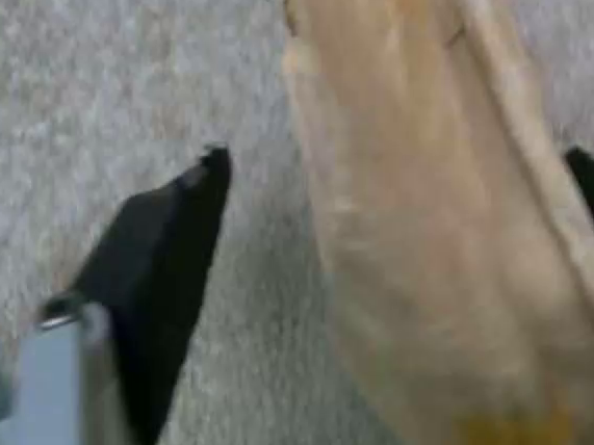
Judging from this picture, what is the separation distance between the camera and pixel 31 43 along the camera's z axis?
0.617 ft

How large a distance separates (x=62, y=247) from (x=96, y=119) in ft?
0.109

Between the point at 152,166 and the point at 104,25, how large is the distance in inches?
1.86

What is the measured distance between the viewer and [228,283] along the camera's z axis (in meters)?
0.151

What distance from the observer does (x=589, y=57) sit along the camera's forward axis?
0.138 meters

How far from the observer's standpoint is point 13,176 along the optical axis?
177 mm

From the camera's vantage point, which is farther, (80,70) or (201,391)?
(80,70)

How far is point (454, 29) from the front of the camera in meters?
0.128

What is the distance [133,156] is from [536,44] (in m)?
0.128

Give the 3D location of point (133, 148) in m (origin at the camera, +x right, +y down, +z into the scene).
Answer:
(-0.052, -0.018, 0.169)

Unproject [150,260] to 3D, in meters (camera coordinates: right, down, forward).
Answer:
(-0.025, 0.005, 0.090)

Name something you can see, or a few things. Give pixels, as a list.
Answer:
- bag (436,221)

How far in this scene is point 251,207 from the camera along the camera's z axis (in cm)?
15.4

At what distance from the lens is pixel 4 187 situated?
0.177m

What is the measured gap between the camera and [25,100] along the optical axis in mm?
183
